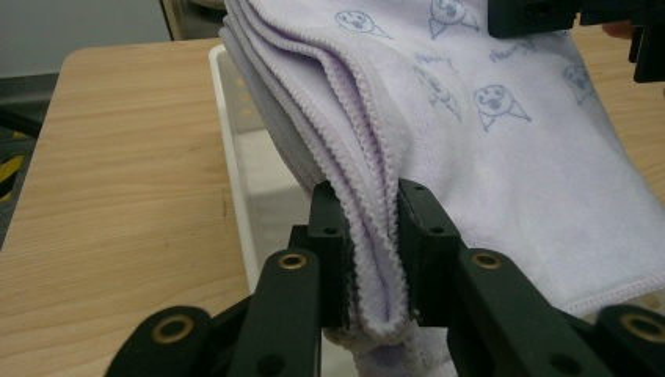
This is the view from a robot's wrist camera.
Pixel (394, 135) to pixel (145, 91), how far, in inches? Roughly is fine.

14

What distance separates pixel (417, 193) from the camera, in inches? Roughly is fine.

4

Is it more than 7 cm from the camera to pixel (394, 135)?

Yes

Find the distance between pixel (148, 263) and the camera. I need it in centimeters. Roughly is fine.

23

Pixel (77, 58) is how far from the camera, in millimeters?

387

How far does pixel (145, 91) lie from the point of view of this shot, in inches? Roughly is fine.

14

